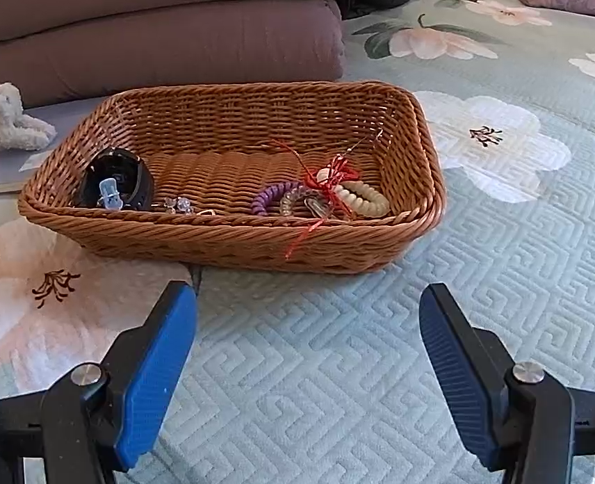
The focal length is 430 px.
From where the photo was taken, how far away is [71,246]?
318mm

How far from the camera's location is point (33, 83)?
47.3 centimetres

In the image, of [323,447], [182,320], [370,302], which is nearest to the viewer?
[182,320]

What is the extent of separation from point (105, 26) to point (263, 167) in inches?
12.46

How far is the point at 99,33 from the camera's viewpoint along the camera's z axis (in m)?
0.45

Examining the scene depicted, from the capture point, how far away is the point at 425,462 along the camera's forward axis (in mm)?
188

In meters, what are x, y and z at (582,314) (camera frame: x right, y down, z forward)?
(0.185, 0.055, 0.234)

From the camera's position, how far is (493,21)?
70.5 centimetres

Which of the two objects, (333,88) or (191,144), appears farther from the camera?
(191,144)

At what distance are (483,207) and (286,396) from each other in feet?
0.69

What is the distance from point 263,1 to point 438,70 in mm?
249

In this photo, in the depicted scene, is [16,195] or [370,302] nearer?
[370,302]

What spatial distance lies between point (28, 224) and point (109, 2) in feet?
0.96

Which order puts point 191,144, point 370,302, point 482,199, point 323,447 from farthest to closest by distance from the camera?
1. point 191,144
2. point 482,199
3. point 370,302
4. point 323,447

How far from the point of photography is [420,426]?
0.20 metres

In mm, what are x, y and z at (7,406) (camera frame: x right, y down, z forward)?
(-63, 38, 73)

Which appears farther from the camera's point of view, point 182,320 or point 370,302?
point 370,302

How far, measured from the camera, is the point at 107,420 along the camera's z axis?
73 millimetres

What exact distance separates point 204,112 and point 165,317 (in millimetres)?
307

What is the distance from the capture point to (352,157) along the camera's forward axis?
1.175ft

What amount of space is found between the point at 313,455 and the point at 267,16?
0.45m

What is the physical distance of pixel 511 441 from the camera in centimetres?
6.6

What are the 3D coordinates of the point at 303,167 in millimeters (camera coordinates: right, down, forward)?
(5, -61, 348)
